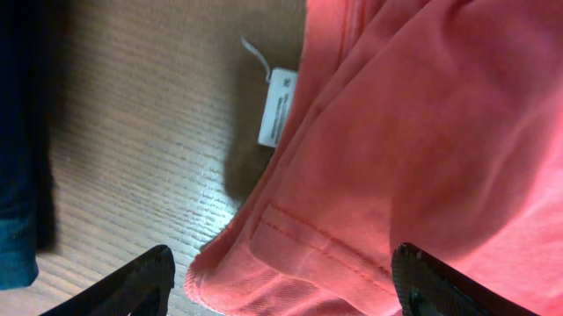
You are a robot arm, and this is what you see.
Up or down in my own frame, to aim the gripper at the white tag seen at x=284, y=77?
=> Up.
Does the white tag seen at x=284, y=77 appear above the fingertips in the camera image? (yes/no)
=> Yes.
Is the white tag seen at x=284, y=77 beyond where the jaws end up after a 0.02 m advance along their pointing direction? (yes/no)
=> Yes.
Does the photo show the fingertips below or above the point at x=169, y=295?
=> Above.
